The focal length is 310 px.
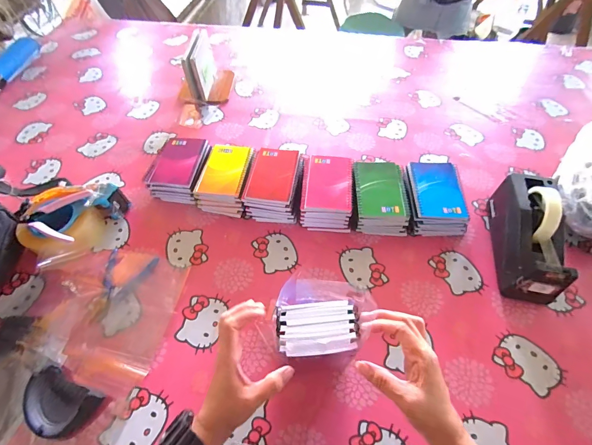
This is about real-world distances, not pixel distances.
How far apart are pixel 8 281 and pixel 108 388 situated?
0.863 ft

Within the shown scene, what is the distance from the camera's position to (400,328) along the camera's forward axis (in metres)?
0.33

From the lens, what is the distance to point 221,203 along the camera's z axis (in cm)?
60.1

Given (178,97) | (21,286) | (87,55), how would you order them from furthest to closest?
(87,55), (178,97), (21,286)

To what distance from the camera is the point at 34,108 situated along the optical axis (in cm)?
82.4

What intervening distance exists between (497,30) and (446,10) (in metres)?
0.82

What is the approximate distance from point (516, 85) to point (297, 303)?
911 mm

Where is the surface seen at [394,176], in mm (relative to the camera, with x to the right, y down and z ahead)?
(188, -88, 594)

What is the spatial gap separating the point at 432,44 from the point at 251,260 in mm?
938

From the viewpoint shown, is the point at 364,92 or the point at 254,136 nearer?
the point at 254,136

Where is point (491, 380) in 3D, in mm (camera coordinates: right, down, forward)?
(280, 225, 447)

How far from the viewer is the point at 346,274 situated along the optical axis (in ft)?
1.78

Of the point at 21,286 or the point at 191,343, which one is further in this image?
the point at 21,286

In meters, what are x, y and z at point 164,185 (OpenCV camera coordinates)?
(-0.255, -0.072, 0.607)

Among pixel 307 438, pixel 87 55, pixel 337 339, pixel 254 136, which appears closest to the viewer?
pixel 337 339

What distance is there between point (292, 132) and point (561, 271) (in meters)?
0.57

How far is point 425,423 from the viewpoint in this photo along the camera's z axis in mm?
293

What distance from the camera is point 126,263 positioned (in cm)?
54.6

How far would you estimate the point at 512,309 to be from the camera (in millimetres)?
505

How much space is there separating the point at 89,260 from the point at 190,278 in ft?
0.63

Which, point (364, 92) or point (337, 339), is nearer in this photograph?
point (337, 339)

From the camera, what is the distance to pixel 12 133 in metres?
0.77

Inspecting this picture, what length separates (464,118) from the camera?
0.79m
